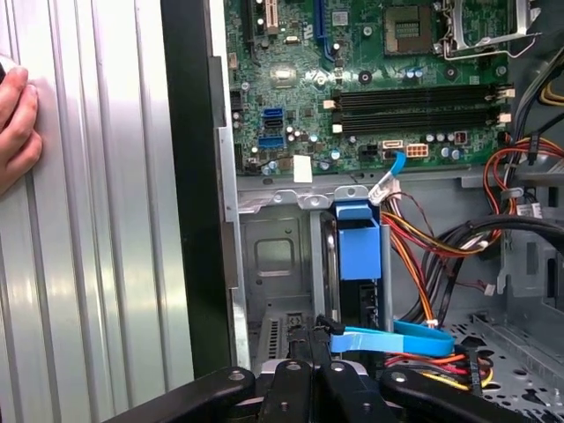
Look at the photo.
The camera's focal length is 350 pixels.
Work out whether pixel <559, 152> or the disk at <357, 246> is the more distant one.
Answer:
pixel <559, 152>
Is pixel <501, 340> or pixel <184, 54> the nearer one?
Answer:
pixel <184, 54>
Say the depth of pixel <506, 44>. [centimetres]
Answer:
29.7 centimetres
